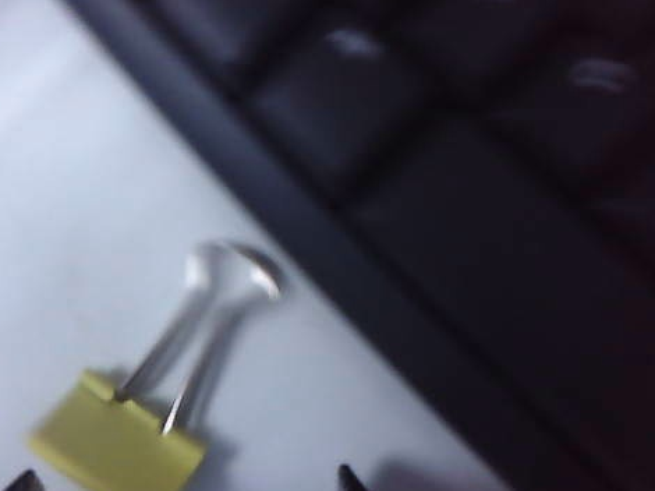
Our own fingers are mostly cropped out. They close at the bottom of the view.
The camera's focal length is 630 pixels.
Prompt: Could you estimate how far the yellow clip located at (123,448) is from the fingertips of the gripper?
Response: 0.7 in

